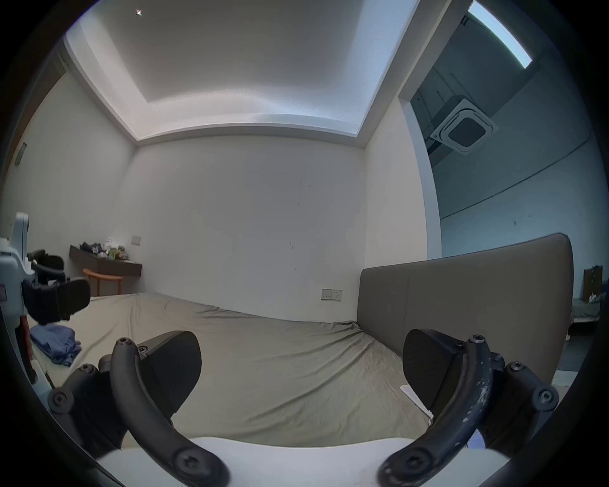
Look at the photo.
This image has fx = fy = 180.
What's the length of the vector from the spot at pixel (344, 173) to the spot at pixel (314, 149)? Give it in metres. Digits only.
0.423

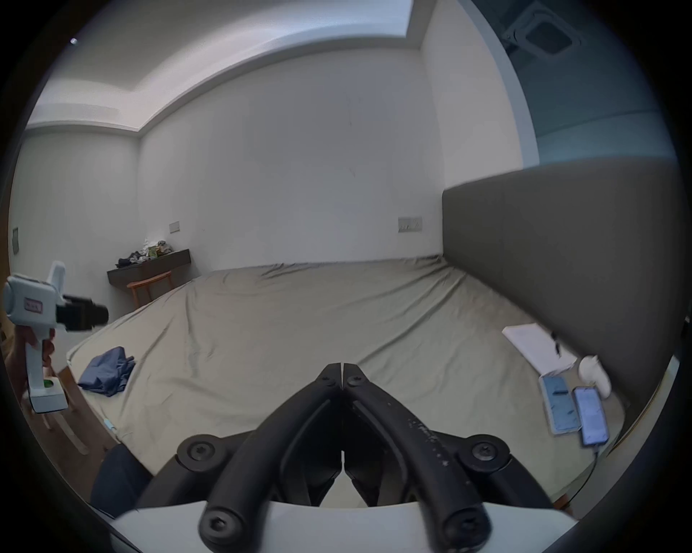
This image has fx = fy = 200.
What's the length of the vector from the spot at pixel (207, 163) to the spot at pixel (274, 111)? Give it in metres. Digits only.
0.739

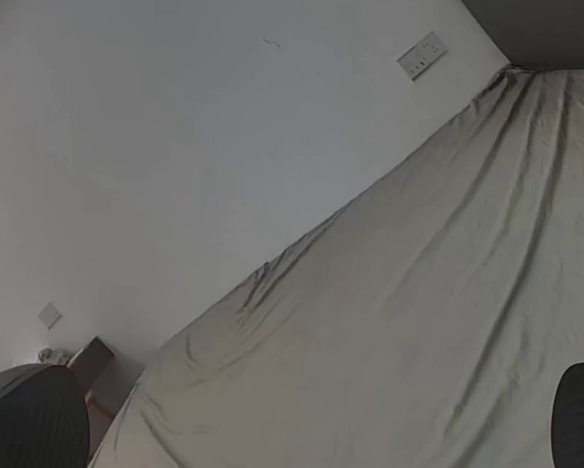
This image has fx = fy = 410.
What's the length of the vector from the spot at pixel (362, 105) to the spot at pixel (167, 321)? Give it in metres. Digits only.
1.298

